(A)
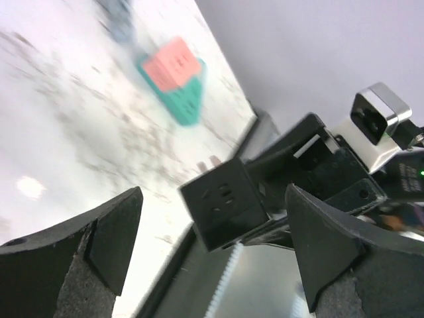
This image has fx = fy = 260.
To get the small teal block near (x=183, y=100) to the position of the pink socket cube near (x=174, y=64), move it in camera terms 0cm left, 4cm up and 8cm back.
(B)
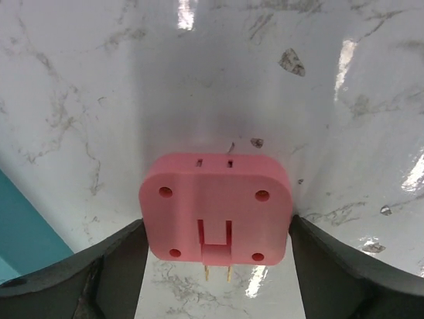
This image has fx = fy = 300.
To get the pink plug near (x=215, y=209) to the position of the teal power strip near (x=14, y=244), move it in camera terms 10cm left, 2cm down and 2cm forward.
